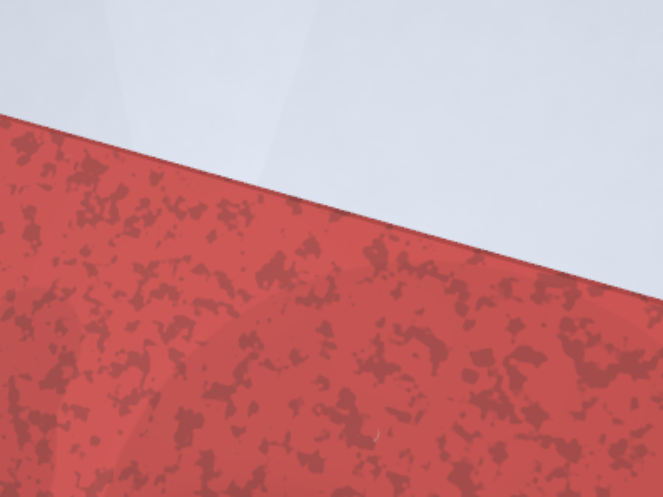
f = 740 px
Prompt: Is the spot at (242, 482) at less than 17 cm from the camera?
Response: no

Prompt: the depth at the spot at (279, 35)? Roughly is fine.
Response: roughly 120 cm

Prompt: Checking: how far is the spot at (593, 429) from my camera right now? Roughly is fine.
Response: roughly 23 cm

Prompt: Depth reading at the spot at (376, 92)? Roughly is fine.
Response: roughly 116 cm

